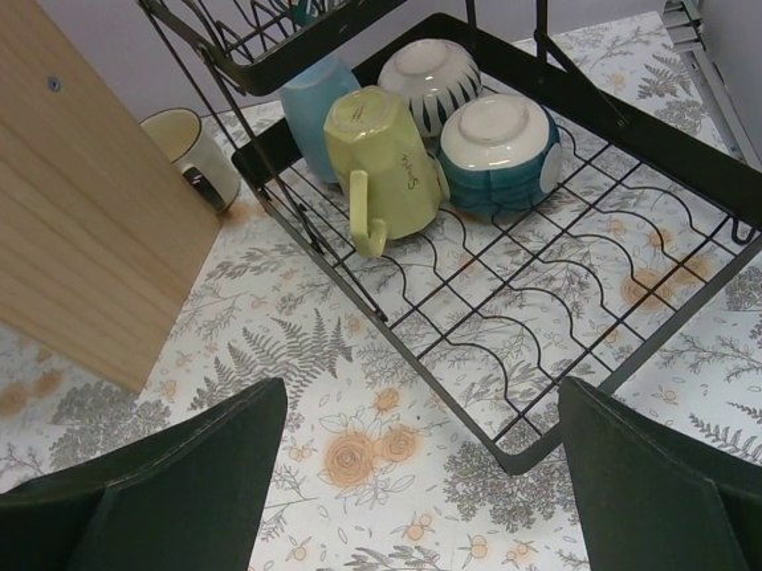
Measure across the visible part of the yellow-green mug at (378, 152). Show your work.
Actual span ≈ 12.4 cm
Edges: (357, 90), (406, 235)
Span in the image = √((406 - 357)² + (235 - 90)²) = 153 px
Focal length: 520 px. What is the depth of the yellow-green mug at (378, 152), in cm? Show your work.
Distance from the camera = focal length · actual span / span in the image = 520 · 12.4 / 153 = 42.1 cm
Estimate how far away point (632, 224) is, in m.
0.443
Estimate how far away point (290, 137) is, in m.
0.529
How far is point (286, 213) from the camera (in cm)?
54.6
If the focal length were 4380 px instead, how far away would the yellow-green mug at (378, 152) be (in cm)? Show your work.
Distance from the camera = focal length · actual span / span in the image = 4380 · 12.4 / 153 = 355.0 cm
